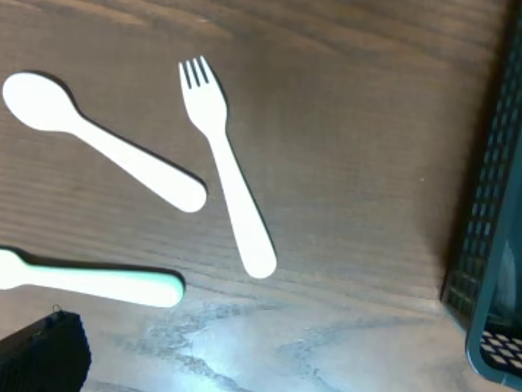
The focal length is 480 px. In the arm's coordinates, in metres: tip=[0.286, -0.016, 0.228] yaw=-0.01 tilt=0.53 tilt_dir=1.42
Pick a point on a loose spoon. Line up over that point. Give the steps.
Loose spoon: pixel (130, 160)
Where the gripper would land: (272, 241)
Error right in the image ≈ -0.099 m
Error up in the image ≈ 0.055 m
Image right, in the arm's axes = (cos(yaw), sin(yaw)) = (cos(-0.01), sin(-0.01)) = (1.000, -0.010)
Image up, in the arm's axes = (-sin(yaw), cos(yaw)) = (0.010, 1.000)
Move = error right * image right + error up * image up = -0.099 * (1.000, -0.010) + 0.055 * (0.010, 1.000) = (-0.098, 0.056) m
Target = tip + move = (0.286, -0.016) + (-0.098, 0.056) = (0.188, 0.040) m
Distance to move = sqrt((-0.098)^2 + 0.056^2) = 0.113 m
Lined up to begin with (within 0.02 m)? 0.113 >= 0.02, so no
